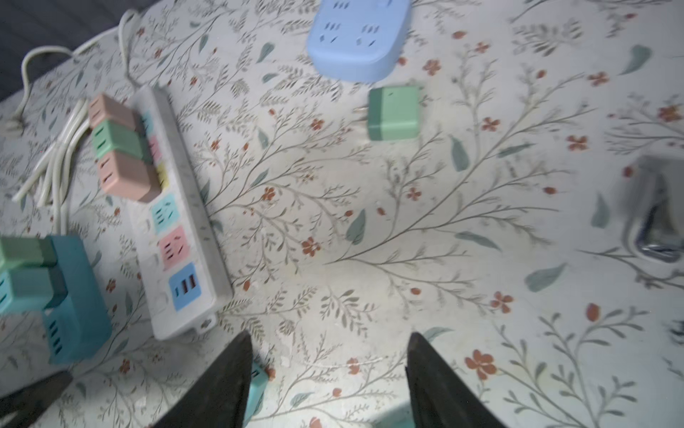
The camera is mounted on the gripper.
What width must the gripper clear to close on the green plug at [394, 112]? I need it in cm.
~4.6 cm
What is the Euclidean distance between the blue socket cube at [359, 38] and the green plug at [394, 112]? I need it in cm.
~8.5 cm
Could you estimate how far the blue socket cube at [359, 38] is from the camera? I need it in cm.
~23.7 cm
